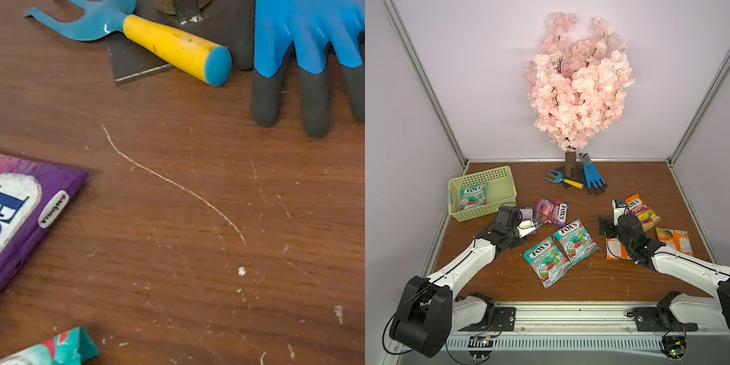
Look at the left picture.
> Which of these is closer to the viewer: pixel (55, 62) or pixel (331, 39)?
pixel (331, 39)
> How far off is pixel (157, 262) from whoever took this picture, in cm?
25.2
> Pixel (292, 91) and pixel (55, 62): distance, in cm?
20.3
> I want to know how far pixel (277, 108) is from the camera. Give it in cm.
30.1
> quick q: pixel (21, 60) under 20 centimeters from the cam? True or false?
false
